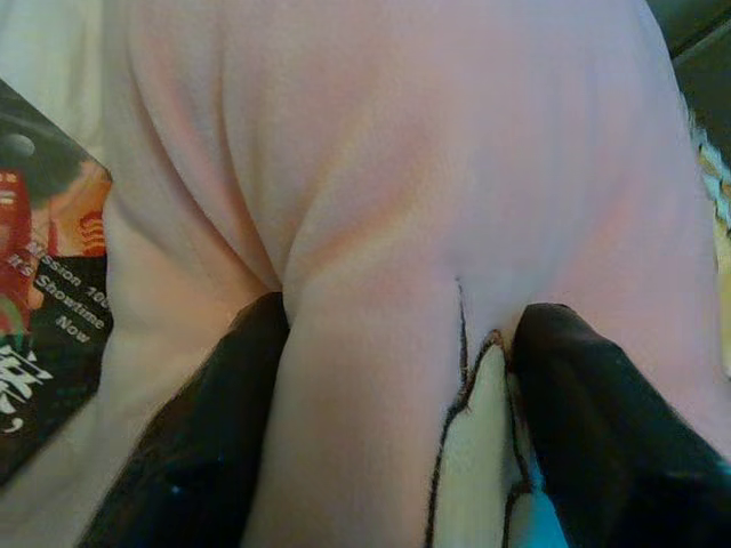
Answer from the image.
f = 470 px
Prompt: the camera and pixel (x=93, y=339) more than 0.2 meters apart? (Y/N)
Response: N

